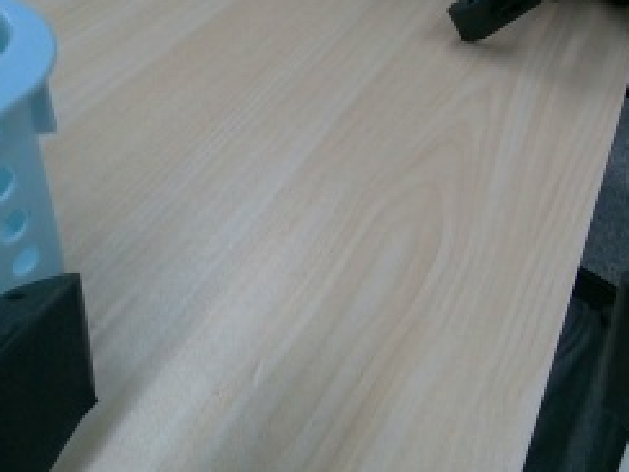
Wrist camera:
1. How far off is the spot at [225, 300] from the spot at [119, 437] (millimeters)? Answer in a sentence.
It comes to 50 mm.
2. Tell me how far into the scene the spot at [225, 300] sits, measured from the camera. Measure in millimeters. Tell me briefly.
About 174 mm.
3. Between the spot at [449, 287] and the spot at [483, 55], what's closest to the camera? Tell me briefly.
The spot at [449, 287].
4. depth of the spot at [589, 91]
Measure in millimeters. Answer in a sentence.
I'd estimate 282 mm.
5. Check whether the spot at [119, 437] lies at a greater depth than the spot at [439, 58]. Yes or no?
No
6. In this image, is the spot at [27, 205] over 100 mm away from the camera? Yes or no?
Yes
